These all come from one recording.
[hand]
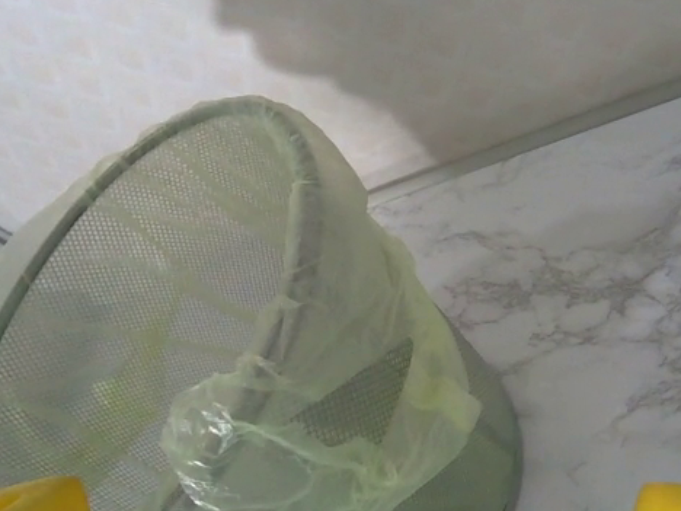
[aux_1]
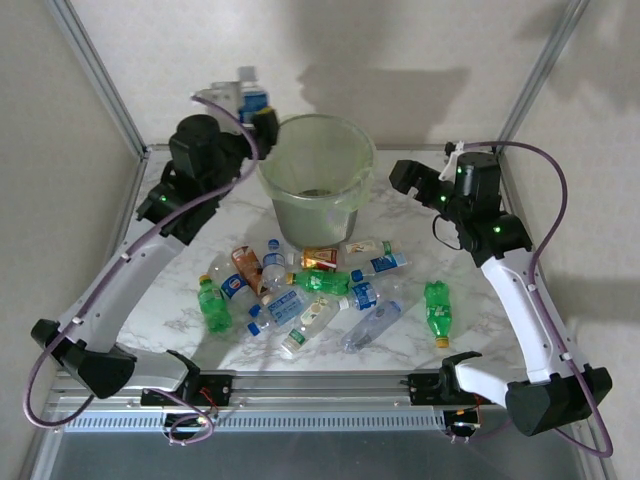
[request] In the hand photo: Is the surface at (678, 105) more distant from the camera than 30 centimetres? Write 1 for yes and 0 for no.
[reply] 1
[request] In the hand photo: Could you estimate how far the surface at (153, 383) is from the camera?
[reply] 43.0 centimetres.
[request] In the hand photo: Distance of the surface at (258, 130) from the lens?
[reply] 30.7 centimetres.
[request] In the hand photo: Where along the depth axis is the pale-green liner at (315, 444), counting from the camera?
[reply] 19.8 centimetres.
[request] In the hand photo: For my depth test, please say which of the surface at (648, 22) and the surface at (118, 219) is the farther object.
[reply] The surface at (648, 22).
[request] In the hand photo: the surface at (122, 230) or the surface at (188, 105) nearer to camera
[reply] The surface at (122, 230).
